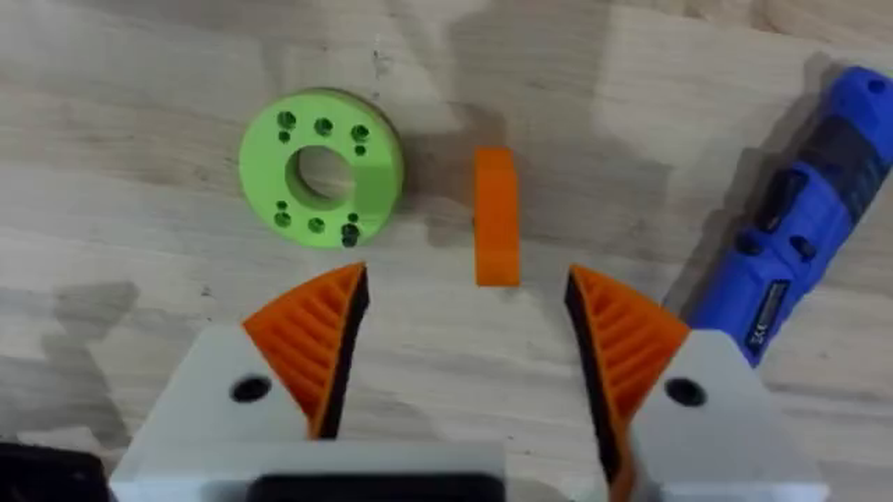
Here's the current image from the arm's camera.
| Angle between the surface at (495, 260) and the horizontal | 32 deg |
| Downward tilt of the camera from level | 63 deg |
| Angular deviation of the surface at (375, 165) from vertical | 88 deg |
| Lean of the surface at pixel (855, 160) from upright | 65 deg |
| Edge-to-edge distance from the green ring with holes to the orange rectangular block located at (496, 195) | 3.9 centimeters |
